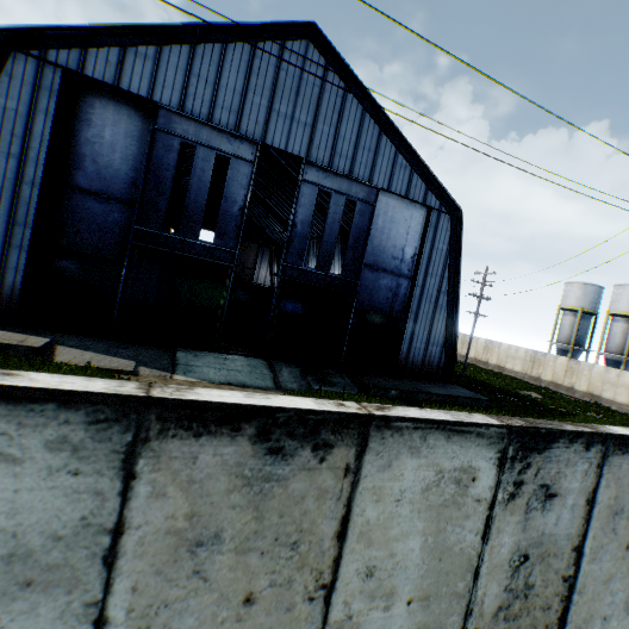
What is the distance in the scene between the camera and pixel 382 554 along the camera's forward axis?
244 centimetres

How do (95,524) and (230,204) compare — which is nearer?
(95,524)

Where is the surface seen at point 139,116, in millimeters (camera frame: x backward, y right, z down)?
(-17578, -7706, -8874)

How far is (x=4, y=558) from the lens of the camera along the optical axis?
172 cm

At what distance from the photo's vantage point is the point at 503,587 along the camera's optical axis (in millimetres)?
2903

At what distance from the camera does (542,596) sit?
3097 millimetres

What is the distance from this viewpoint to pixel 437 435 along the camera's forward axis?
249cm

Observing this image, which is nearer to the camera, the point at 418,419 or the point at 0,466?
the point at 0,466

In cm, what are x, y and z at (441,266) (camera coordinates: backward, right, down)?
(-2367, 813, -308)

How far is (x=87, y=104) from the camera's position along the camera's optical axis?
1689 centimetres

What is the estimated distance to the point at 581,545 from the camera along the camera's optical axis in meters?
3.21

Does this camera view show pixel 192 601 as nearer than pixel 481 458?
Yes

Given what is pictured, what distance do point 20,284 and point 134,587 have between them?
1846 centimetres

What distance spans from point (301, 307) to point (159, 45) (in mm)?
13354

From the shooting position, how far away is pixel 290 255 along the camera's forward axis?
2003 centimetres

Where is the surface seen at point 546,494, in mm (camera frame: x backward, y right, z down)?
(-2960, 1880, 1455)

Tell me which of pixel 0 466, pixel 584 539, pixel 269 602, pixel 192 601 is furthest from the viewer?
pixel 584 539

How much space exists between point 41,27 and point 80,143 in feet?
13.4

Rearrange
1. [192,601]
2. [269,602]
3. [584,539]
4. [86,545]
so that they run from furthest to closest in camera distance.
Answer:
[584,539]
[269,602]
[192,601]
[86,545]

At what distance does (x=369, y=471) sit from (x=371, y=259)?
20.2m

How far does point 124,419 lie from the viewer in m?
1.82

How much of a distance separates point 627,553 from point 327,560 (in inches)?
130

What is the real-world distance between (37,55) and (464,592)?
21.5m
